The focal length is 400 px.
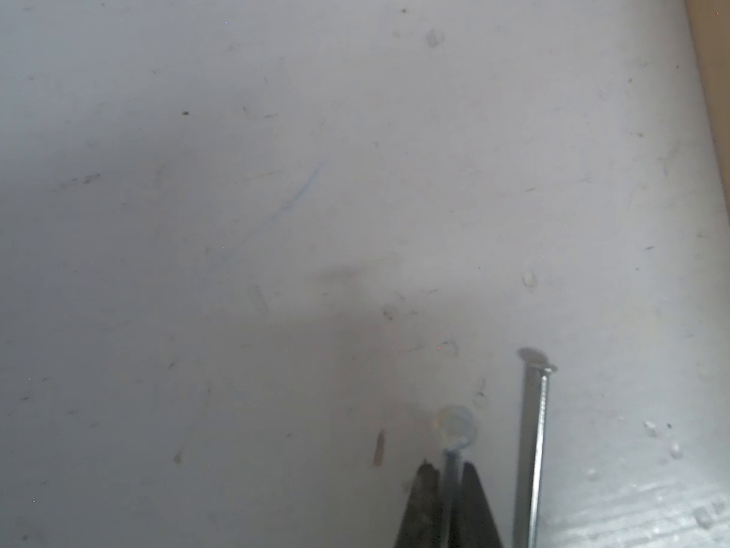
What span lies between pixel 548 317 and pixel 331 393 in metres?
0.060

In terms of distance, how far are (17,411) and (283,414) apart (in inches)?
2.75

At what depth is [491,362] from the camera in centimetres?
10.3

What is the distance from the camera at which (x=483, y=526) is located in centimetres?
7.3

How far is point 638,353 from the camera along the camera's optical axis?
0.096 metres

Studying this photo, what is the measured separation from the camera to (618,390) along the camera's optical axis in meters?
0.097

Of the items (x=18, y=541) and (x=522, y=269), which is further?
(x=18, y=541)

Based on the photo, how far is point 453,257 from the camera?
10.7cm

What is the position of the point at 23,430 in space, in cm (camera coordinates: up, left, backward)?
(-3.7, 8.6, -12.6)

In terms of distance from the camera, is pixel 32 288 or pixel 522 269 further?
pixel 32 288

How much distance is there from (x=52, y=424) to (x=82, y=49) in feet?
0.321

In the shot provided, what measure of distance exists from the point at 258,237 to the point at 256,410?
43 mm

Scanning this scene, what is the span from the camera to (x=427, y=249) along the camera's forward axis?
10.9 cm

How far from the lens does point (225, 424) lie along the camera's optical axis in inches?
4.55

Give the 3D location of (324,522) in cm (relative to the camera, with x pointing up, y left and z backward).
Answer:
(-5.8, 0.9, -10.9)

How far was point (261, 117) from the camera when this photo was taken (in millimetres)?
121

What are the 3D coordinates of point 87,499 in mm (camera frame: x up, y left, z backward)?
(-53, 68, -121)

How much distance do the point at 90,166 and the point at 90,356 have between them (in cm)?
4.9

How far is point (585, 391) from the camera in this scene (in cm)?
9.8

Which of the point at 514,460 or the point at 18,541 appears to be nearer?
the point at 514,460
